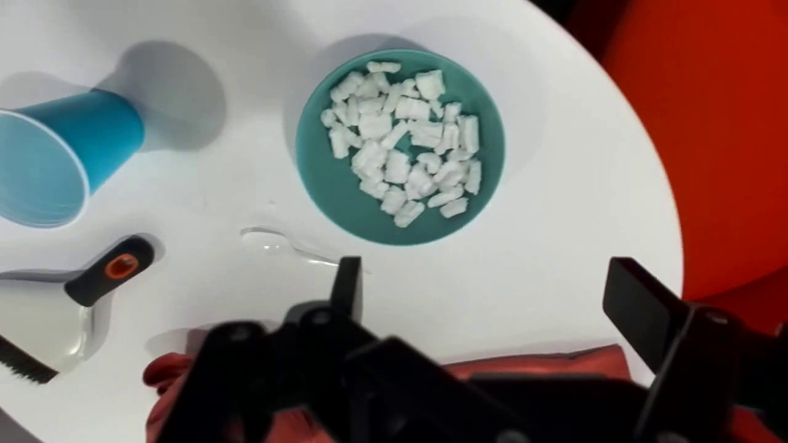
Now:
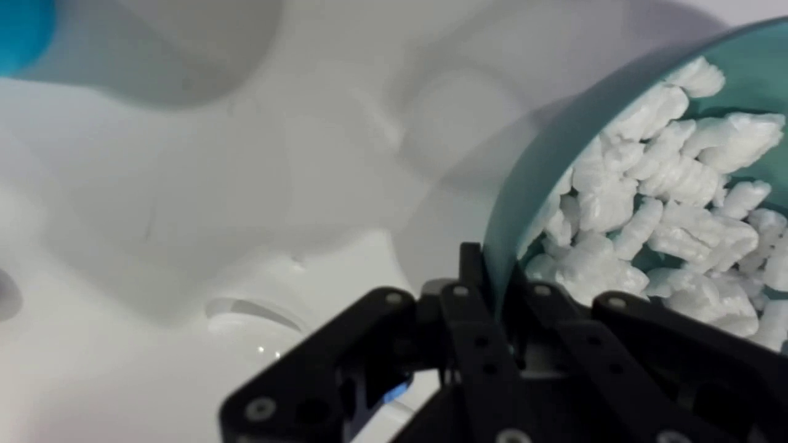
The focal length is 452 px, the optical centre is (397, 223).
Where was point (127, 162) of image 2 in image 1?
[185, 175]
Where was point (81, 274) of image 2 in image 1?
[182, 231]
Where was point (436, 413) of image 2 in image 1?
on the gripper
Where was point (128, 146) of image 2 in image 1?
[183, 168]
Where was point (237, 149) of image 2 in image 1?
[227, 158]
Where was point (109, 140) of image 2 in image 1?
[176, 168]
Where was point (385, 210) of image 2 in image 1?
[299, 168]
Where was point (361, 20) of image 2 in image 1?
[256, 91]
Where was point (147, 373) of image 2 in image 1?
[225, 273]
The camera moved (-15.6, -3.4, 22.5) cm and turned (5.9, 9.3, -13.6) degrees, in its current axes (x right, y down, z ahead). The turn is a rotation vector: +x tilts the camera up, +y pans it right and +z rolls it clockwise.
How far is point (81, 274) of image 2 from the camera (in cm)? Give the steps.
In image 1: (182, 231)
Lens distortion: small
With the camera's turn undone = (182, 231) rotated by (-5.9, -9.3, 13.6) degrees = (83, 215)
Shift in y = 215 − 274 = -59 px
Pixels from centre = 215 − 223 = -8 px
Depth = (focal length × move down − pixels from centre × move ahead) / shift = (452 × (-3.4) − (-8) × 22.5) / (-59) = (-1536.8 − (-180)) / (-59) = -1356.8 / (-59) = 23.0 cm
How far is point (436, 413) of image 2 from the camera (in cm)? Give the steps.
In image 1: it moves with the camera, so can't triangulate
Depth by eye ≈ 8.6 cm
